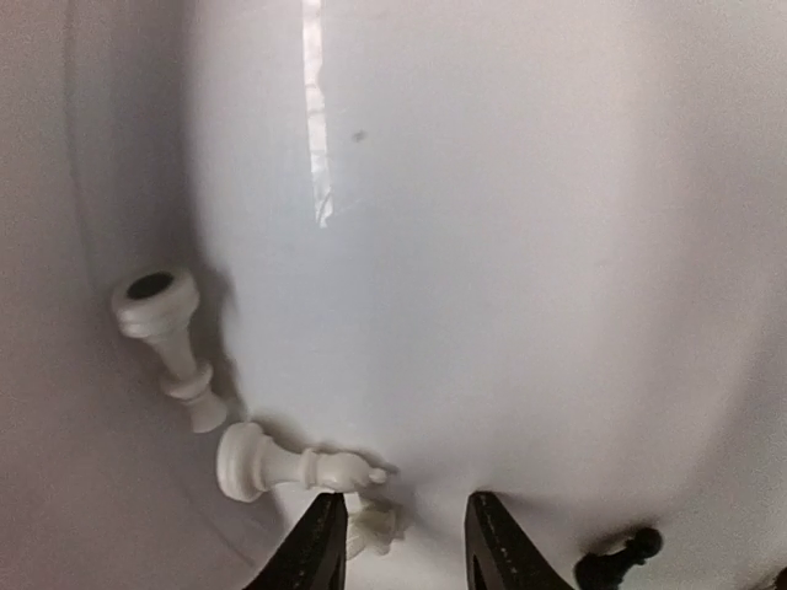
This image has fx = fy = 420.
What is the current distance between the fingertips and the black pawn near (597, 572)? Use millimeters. Around 53 mm to the black pawn near (597, 572).
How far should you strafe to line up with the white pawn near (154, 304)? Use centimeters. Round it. 5 cm to the left, approximately.
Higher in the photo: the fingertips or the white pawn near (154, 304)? In the photo, the white pawn near (154, 304) appears higher than the fingertips.
